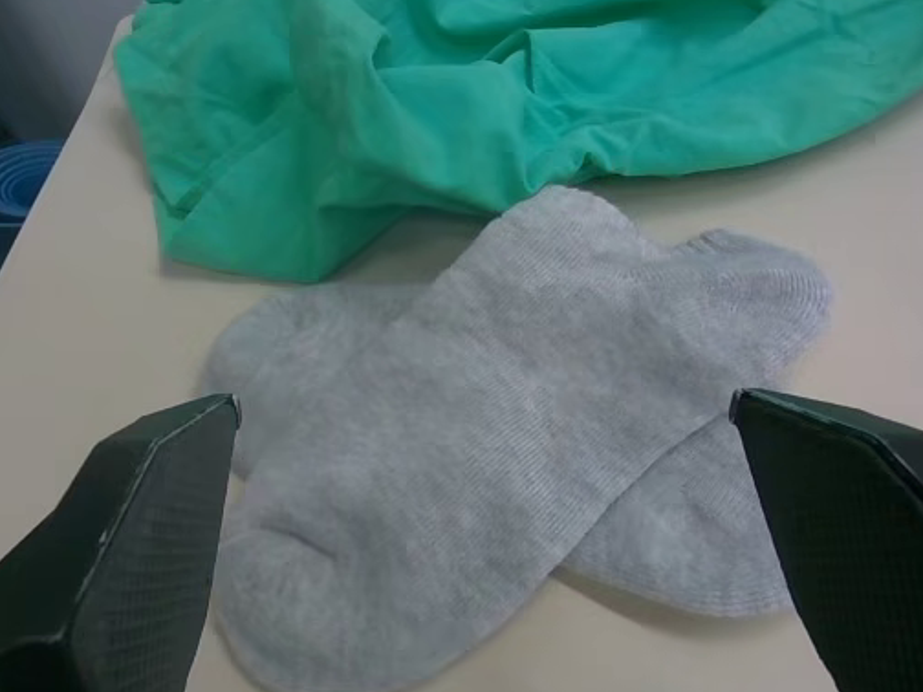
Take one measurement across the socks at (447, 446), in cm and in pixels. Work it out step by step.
Physical size ≈ 14.3 cm
Endpoints: (243, 490), (784, 374)
Size in pixels = √((784 − 243)² + (490 − 374)²) = 553 px
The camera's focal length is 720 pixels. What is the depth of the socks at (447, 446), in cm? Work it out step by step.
Distance = focal length × physical size / size in pixels = 720 × 14.3 / 553 = 18.6 cm
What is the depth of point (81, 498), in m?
0.067
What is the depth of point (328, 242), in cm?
25.4
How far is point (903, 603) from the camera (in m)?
0.066
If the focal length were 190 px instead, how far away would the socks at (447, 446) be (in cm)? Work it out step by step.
Distance = focal length × physical size / size in pixels = 190 × 14.3 / 553 = 4.9 cm
